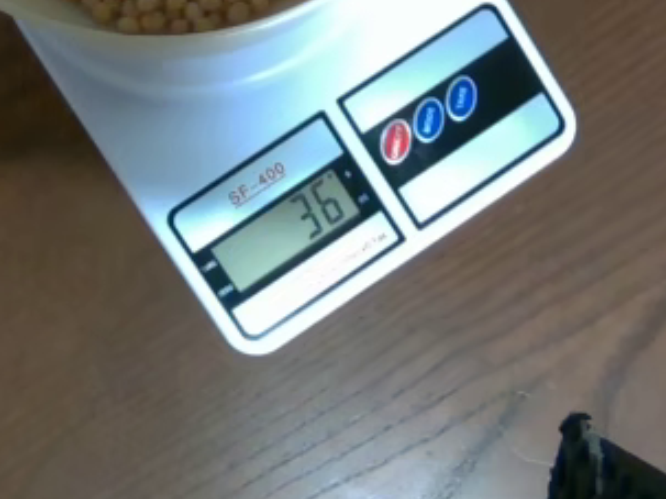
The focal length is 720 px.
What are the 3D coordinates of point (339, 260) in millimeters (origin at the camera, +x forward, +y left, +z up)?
(257, -1, -4)

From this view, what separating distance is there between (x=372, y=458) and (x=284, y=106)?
13.4cm

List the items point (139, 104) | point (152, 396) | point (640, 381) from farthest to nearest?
point (640, 381) → point (152, 396) → point (139, 104)

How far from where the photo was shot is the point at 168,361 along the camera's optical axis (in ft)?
0.863

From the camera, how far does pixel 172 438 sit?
0.861ft

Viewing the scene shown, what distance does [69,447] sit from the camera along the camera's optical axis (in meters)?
0.257

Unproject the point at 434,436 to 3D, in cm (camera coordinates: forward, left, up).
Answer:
(27.6, -3.6, -7.0)

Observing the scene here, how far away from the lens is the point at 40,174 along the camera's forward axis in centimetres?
25.9

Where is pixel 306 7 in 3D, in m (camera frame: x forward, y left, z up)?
(0.170, 0.007, 0.058)

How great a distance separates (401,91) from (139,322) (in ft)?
0.419

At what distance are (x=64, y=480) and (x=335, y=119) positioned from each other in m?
0.165

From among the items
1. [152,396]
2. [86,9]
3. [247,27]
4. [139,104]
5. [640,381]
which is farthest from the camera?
[640,381]

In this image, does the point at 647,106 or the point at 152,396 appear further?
the point at 647,106

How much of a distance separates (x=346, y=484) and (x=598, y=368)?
4.14 inches

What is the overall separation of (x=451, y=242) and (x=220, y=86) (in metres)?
0.105

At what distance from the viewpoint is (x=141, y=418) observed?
0.857 feet

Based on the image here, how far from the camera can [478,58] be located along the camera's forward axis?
263 mm

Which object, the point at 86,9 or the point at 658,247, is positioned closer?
the point at 86,9

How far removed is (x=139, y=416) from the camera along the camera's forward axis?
0.261 m

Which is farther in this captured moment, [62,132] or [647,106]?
[647,106]

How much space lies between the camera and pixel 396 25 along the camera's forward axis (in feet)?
0.842

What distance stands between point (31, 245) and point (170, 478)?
10.1cm

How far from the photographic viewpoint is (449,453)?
0.277 m
